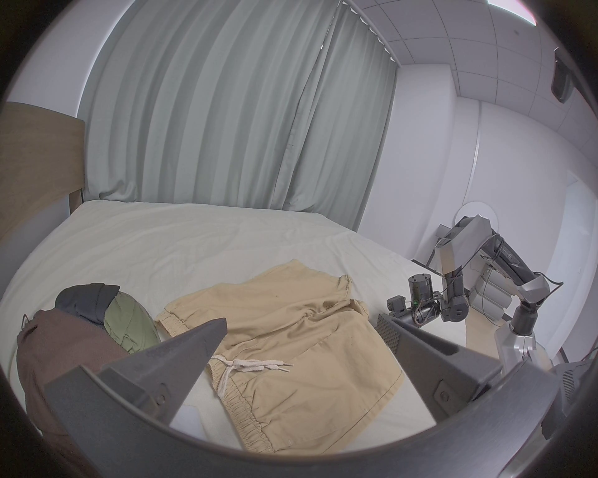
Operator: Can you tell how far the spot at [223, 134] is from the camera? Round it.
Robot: 87 centimetres
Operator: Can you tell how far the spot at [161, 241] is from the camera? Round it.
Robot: 44 centimetres
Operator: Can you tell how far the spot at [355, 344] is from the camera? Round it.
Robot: 27 centimetres
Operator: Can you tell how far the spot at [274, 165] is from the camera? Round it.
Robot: 123 centimetres
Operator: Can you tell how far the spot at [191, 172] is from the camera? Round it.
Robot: 88 centimetres
